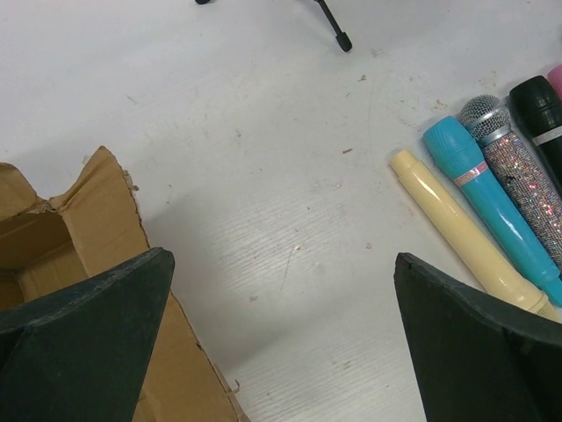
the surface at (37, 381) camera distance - 7.4 centimeters
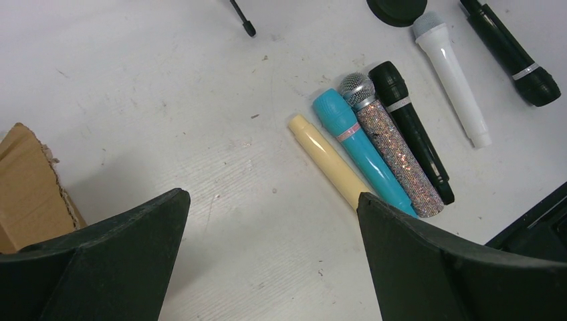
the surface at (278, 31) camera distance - 44.3 centimeters
